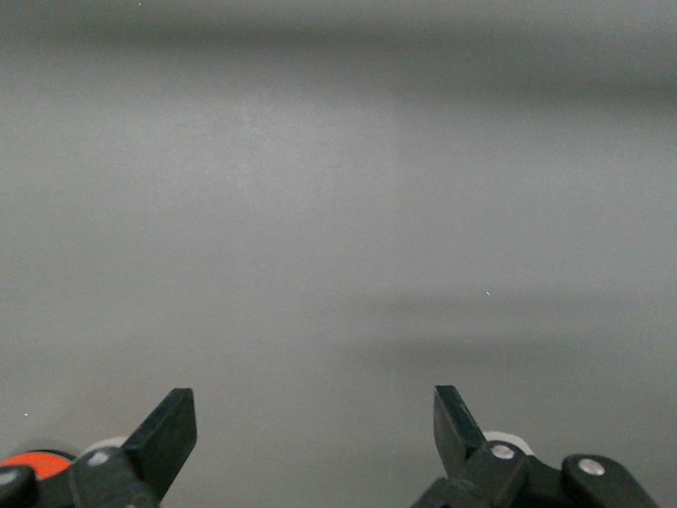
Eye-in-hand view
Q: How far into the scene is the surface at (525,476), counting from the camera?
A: 9.8 cm
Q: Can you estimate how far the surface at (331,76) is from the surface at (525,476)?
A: 55.3 cm
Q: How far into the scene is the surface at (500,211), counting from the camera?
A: 58.1 cm
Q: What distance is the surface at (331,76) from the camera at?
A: 55.8 cm
